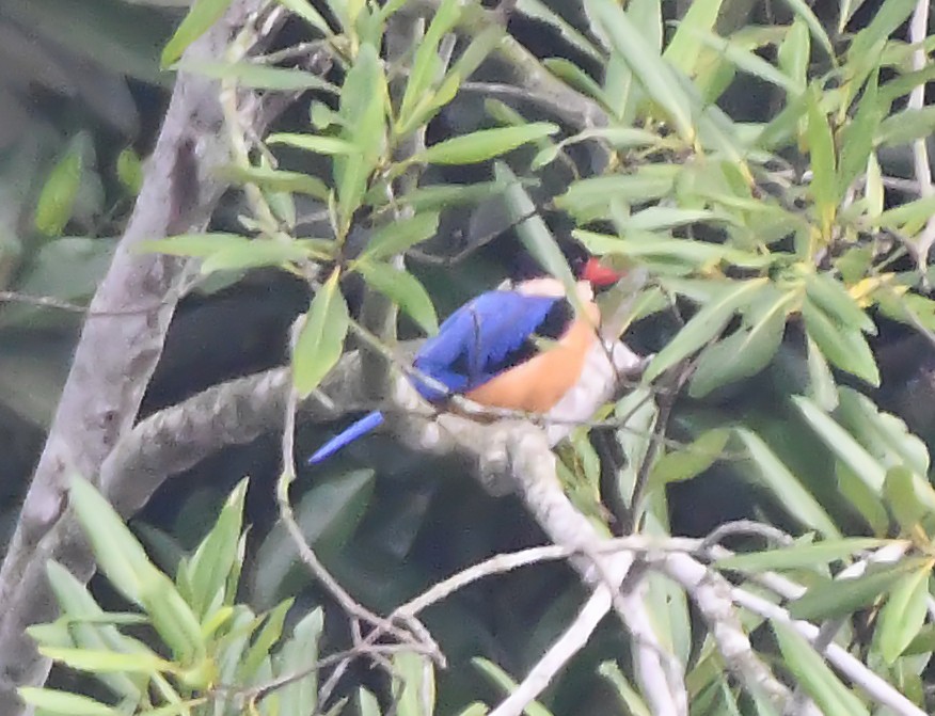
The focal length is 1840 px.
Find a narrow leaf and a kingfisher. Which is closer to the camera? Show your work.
Narrow leaf: at (801, 556), depth ≈ 101.0 cm
Kingfisher: at (507, 347), depth ≈ 141.6 cm
Compare the depths: 101.0 < 141.6
Answer: narrow leaf
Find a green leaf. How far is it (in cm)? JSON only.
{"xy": [360, 131], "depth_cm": 97.2}
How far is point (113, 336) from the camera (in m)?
1.215
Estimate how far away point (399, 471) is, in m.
1.586
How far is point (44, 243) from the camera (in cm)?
139.7
